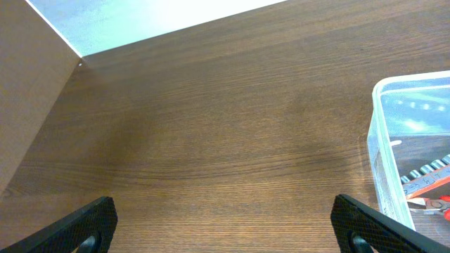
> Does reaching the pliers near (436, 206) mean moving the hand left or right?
right
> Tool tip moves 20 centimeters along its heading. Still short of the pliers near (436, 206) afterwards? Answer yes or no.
no
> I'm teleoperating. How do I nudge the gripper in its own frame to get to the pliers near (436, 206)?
right: 22.4 centimeters, down: 10.9 centimeters, forward: 10.8 centimeters
